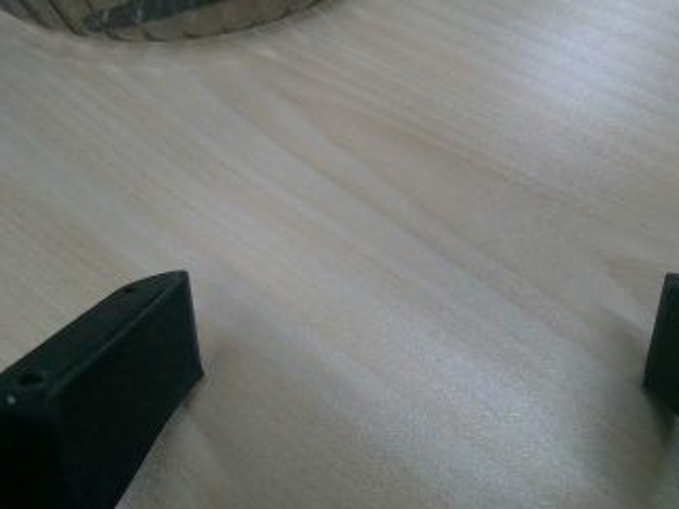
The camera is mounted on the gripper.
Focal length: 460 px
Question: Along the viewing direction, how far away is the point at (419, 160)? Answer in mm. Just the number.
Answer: 121

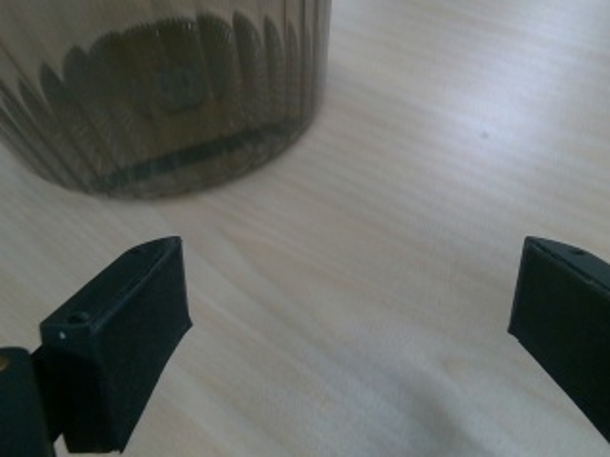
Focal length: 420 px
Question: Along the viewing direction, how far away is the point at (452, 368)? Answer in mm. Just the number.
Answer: 140

